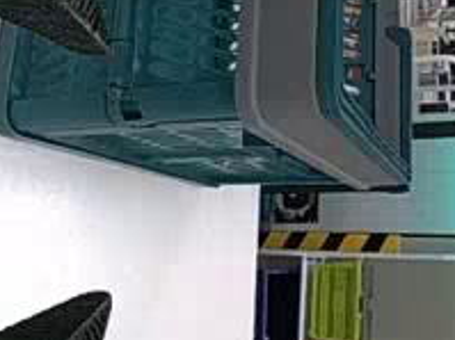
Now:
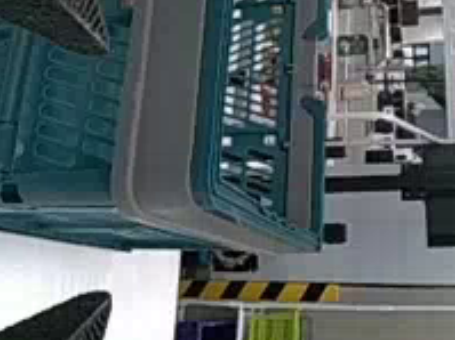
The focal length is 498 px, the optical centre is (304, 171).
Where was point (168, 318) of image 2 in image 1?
[250, 256]
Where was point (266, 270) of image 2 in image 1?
[326, 221]
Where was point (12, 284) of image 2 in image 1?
[118, 212]
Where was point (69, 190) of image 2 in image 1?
[190, 103]
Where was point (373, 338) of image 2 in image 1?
[436, 288]
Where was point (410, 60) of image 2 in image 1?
out of view
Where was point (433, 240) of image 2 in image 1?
out of view
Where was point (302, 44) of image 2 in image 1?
out of view
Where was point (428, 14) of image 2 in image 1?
out of view
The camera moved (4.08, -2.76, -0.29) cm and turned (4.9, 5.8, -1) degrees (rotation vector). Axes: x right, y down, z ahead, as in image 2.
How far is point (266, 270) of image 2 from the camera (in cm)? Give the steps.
In image 1: (326, 221)
Lens distortion: small
With the camera's turn undone = (326, 221) rotated by (-4.9, -5.8, 1) degrees = (274, 265)
Shift in x = 274 − 266 = 8 px, too small to triangulate
Estimated depth ≈ 234.7 cm
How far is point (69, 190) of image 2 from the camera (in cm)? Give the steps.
In image 1: (190, 103)
Lens distortion: small
With the camera's turn undone = (190, 103) rotated by (-4.9, -5.8, 1) degrees = (138, 142)
Shift in x = 138 − 69 = 69 px
Pixels from centre = 138 − 304 = -166 px
Depth = (focal length × move right − pixels from centre × move ahead) / shift = (498 × 4.08 − (-166) × (-0.29)) / 69 = (2031.84 − 48.14) / 69 = 1983.7 / 69 = 28.7 cm
